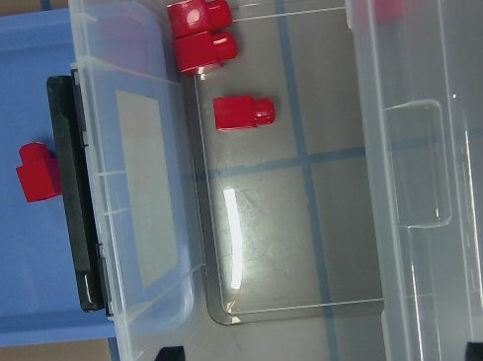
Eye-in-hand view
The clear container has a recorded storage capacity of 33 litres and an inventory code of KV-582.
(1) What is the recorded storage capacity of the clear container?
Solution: 33 litres
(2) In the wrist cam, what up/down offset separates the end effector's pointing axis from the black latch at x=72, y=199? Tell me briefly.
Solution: You need 3.1 cm up.
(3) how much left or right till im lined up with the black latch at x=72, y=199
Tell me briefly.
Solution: From here, 17.0 cm to the left.
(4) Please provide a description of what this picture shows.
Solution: The picture is a view from above of a clear plastic container with small red pieces inside it, beside a blue surface on which another red piece lies.
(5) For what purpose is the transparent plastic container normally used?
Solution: It is normally used to store and carry items.
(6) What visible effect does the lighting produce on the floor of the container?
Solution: A bright, elongated reflection
